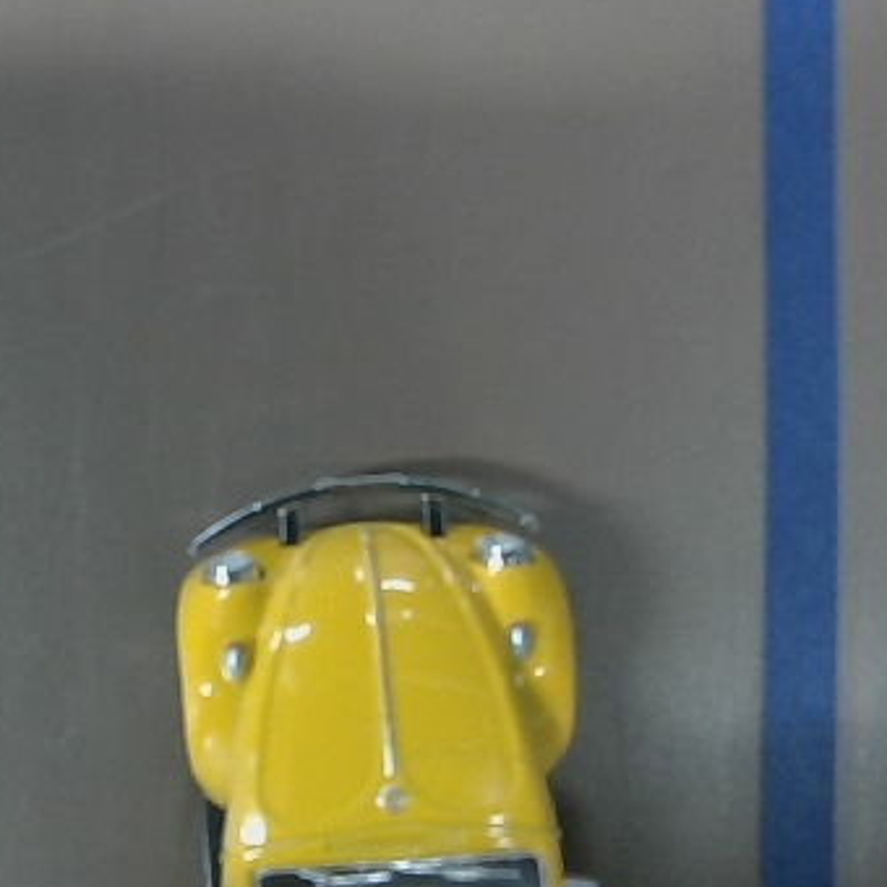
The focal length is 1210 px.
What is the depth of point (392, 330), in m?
0.164
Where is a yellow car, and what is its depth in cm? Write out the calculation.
Pixel: (374, 656)
Opposite edges: (218, 847), (557, 832)
Size in pixels = sqrt((557 - 218)**2 + (847 - 832)**2) = 339 px
Actual size ~ 3.7 cm
Depth = focal length * actual size / size in pixels = 1210 * 3.7 / 339 = 13.2 cm
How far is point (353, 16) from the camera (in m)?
0.162
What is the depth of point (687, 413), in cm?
16.6
